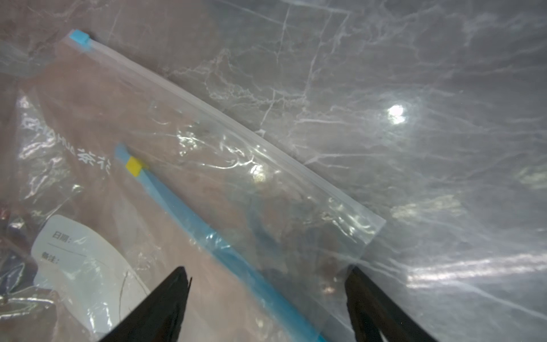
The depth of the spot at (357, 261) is 0.10 meters.
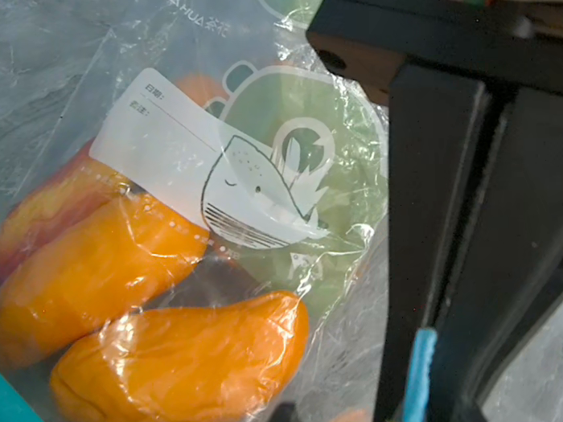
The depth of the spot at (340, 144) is 0.37 meters.
